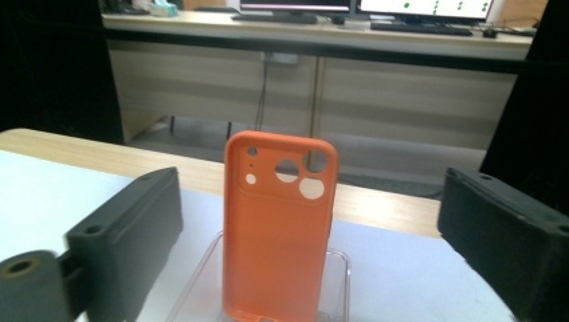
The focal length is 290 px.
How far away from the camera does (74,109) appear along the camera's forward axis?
131.8cm

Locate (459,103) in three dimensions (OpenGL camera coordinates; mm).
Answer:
(782, 251, -1290)

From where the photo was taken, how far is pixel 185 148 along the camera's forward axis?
6.028 ft

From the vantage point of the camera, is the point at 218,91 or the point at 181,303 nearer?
the point at 181,303

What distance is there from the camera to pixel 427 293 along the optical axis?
26.2cm

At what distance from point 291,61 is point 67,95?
1.01 m

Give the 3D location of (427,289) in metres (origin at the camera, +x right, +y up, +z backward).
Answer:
(0.132, -0.118, -0.266)

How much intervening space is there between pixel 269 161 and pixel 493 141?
111.7 cm

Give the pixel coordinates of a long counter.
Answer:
[302, 34]

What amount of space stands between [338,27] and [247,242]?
1.31 metres

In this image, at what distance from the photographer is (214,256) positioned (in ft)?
0.95

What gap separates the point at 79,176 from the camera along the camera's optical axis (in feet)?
1.30

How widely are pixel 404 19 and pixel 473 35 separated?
336 millimetres

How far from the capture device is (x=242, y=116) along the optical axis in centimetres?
152.0

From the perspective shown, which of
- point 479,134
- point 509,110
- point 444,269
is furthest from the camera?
point 479,134

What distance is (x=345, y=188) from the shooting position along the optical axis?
0.43 m

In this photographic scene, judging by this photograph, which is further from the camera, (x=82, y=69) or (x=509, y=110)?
(x=82, y=69)

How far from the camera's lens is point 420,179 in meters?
1.66
